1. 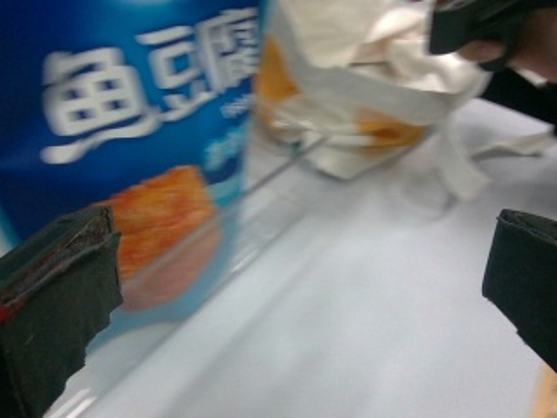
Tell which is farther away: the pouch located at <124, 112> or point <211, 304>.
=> point <211, 304>
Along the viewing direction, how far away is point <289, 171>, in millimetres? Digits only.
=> 359
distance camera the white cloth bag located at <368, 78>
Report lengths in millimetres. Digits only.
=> 296
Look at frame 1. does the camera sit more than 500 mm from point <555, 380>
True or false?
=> false
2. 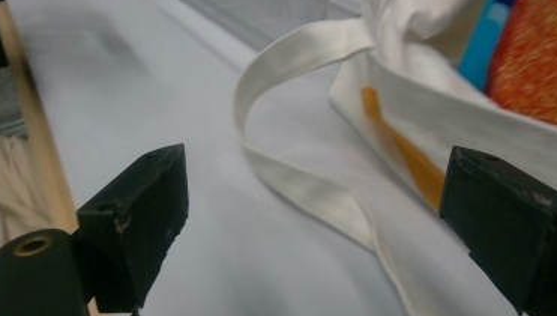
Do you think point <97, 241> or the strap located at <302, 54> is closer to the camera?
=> point <97, 241>
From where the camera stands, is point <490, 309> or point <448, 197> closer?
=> point <448, 197>
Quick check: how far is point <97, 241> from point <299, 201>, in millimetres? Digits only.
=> 125
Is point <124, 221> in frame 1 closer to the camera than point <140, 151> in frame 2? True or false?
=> true
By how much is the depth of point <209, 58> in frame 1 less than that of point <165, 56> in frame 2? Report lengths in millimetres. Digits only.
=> 153
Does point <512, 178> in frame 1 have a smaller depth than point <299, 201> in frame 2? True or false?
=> false
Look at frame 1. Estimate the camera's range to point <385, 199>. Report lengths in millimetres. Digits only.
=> 348
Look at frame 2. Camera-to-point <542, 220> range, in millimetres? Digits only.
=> 62
